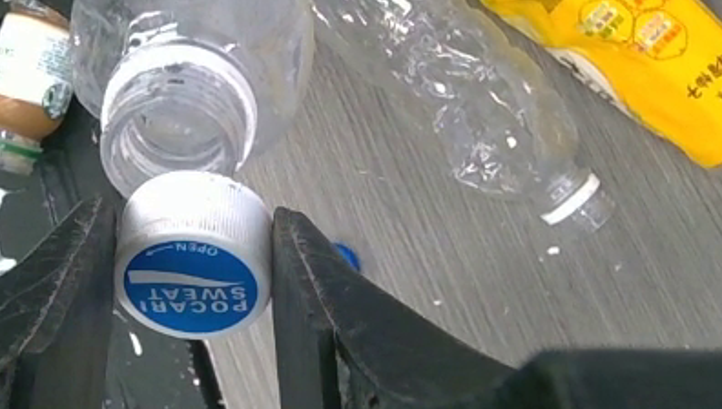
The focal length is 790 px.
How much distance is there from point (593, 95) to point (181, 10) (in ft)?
0.973

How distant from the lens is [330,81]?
44.6cm

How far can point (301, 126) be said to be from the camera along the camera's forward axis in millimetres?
446

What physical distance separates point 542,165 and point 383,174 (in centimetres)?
8.8

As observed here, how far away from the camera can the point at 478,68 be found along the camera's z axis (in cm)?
38.1

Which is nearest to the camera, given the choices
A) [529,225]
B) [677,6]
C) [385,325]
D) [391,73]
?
[385,325]

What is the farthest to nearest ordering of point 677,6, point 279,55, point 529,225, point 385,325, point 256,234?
point 529,225
point 677,6
point 279,55
point 256,234
point 385,325

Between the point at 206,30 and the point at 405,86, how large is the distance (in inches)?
9.31

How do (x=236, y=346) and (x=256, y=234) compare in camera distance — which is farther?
(x=236, y=346)

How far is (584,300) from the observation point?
41.4 centimetres

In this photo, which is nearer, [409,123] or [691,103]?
[691,103]

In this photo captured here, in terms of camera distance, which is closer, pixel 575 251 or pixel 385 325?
pixel 385 325

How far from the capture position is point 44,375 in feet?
0.267

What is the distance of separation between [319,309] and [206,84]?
74mm

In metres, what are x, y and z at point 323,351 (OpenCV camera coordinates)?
(-0.004, 0.015, 0.082)

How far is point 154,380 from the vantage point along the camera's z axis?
44.8 cm

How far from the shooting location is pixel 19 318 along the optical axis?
8.4 centimetres

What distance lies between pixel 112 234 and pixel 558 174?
0.945 ft

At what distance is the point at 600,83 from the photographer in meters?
0.391

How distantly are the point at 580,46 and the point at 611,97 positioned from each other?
3.2cm

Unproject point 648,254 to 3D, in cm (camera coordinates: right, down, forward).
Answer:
(13.3, 2.2, 41.0)

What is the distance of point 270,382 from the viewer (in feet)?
1.431

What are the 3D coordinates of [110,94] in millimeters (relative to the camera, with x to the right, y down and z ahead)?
(-50, -22, 152)
